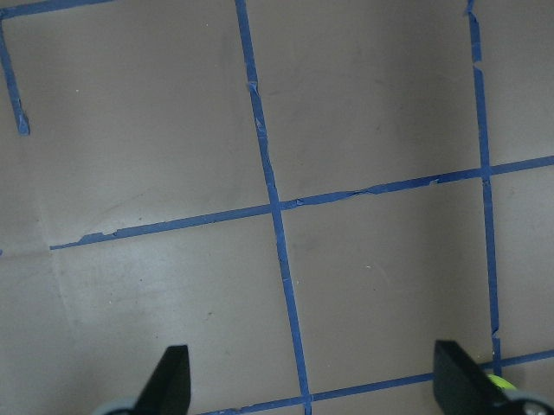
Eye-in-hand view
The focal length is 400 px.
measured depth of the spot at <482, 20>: 41.6 centimeters
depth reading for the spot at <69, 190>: 42.5 centimeters
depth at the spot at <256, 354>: 46.8 centimeters
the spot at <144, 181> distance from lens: 42.7 centimeters
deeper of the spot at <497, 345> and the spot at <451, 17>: the spot at <497, 345>
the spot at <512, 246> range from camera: 46.2 centimeters
